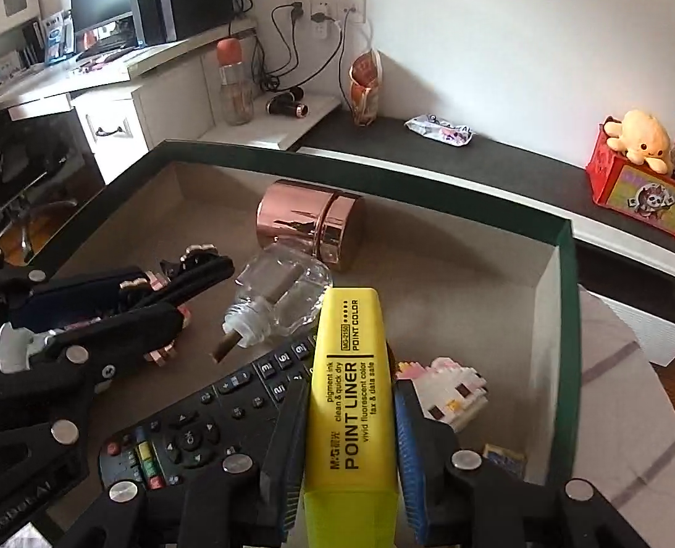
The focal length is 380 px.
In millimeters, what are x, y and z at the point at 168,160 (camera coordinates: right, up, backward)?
(-125, 86, -256)

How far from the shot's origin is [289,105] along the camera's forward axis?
3.334ft

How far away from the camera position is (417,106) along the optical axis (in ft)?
3.473

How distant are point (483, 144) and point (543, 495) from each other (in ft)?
3.569

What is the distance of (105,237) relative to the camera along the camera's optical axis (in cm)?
21.9

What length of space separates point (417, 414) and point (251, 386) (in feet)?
0.286

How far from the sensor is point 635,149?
2.202ft

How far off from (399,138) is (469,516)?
3.396ft

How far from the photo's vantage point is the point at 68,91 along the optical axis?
2.566ft

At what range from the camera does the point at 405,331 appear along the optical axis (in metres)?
0.196

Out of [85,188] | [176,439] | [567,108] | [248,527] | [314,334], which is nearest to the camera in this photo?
[248,527]

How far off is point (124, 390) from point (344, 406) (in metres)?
0.133

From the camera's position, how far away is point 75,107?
2.680 feet

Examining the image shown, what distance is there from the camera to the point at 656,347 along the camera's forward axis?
2.562ft

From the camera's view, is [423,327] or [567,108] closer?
[423,327]

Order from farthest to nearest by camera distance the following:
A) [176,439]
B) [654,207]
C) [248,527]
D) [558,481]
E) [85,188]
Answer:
[85,188]
[654,207]
[176,439]
[558,481]
[248,527]

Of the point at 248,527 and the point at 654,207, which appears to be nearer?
the point at 248,527

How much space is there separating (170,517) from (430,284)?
185mm

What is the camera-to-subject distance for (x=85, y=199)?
1.567 meters

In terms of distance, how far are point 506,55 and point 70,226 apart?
1.058 metres

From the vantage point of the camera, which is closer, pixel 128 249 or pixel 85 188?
pixel 128 249

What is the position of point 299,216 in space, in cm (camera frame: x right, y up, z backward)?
(-2.0, 3.0, -20.0)

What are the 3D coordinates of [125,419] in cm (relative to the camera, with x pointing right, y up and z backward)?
(-10.7, -7.1, -15.8)
